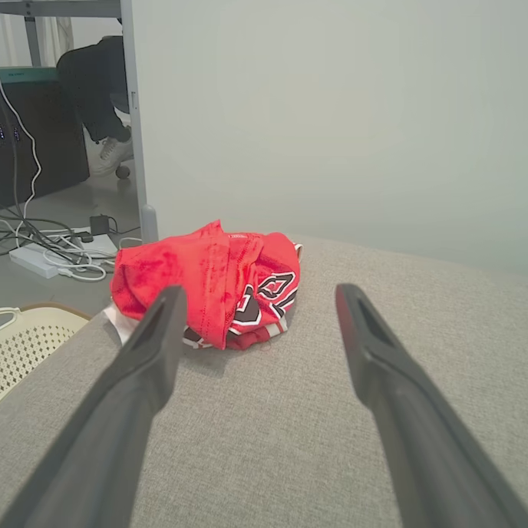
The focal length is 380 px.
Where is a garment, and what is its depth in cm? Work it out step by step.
Pixel: (217, 282)
Endpoints: (115, 266), (295, 302)
Apparent span = √((295 − 115)² + (302 − 266)²) = 184 px
True span ≈ 15.3 cm
Distance = focal length × true span ÷ apparent span = 380 × 15.3 ÷ 184 = 31.6 cm
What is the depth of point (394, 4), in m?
0.630
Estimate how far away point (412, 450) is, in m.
0.063
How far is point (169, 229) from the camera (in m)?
0.995
